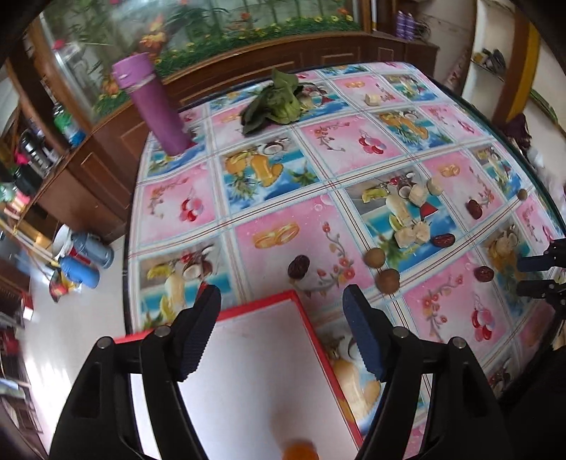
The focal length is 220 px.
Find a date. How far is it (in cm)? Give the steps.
Location: (299, 266)
Edge pixels: (291, 278), (306, 256)
Apparent span = √((306 - 291)² + (278 - 256)²) = 27 px
Real span ≈ 2.8 cm
Distance from the camera = focal length × real span / apparent span = 220 × 2.8 / 27 = 22.8 cm
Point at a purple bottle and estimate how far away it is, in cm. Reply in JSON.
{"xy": [152, 103], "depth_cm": 26.9}
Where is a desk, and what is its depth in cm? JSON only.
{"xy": [269, 212], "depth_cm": 26.7}
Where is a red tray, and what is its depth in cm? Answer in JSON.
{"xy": [308, 318], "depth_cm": 18.9}
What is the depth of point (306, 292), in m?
0.215
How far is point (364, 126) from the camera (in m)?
0.325
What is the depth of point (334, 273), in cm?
22.0
